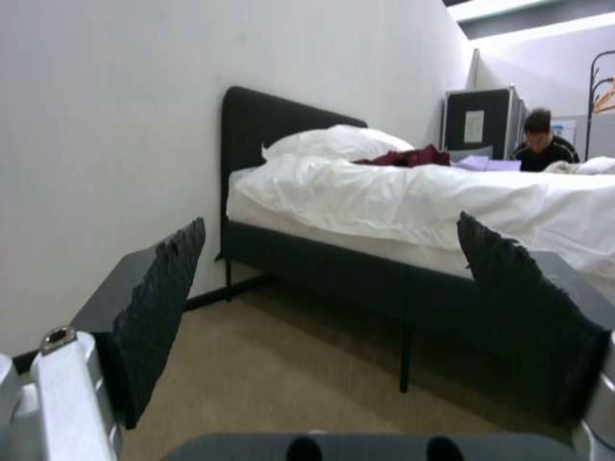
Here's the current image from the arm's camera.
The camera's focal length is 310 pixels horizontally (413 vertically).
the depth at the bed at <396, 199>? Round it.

It's about 38 in away.

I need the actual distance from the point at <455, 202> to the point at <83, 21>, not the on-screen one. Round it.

Looks like 50 in.

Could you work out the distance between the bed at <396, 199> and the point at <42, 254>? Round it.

It comes to 46 in.

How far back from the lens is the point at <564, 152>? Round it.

It's roughly 102 in from the lens.

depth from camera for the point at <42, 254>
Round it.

Maybe 40 in.

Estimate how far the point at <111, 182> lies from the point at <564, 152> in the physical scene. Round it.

That's roughly 127 in.

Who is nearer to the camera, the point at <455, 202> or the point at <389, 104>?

The point at <455, 202> sits closer.

